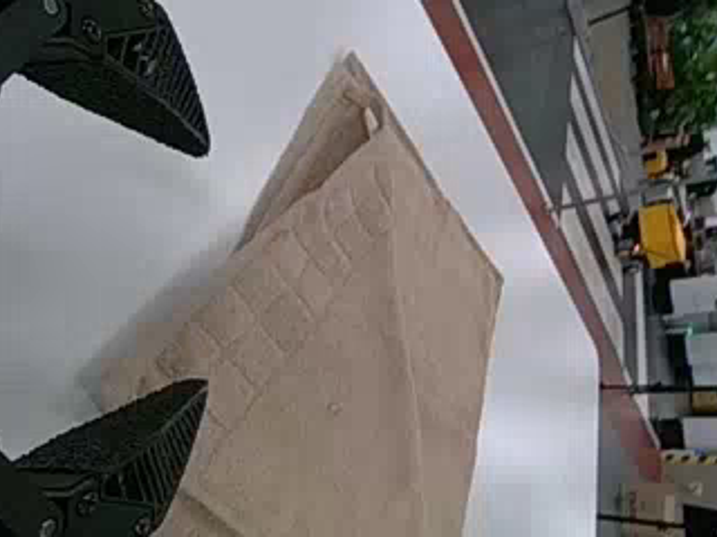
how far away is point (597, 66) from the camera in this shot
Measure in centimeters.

628.5

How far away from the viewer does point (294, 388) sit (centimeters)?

30.3

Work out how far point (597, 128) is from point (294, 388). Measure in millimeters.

6503

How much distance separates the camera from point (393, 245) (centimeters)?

40.2

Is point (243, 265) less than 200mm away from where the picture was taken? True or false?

False

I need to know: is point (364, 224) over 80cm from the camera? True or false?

False

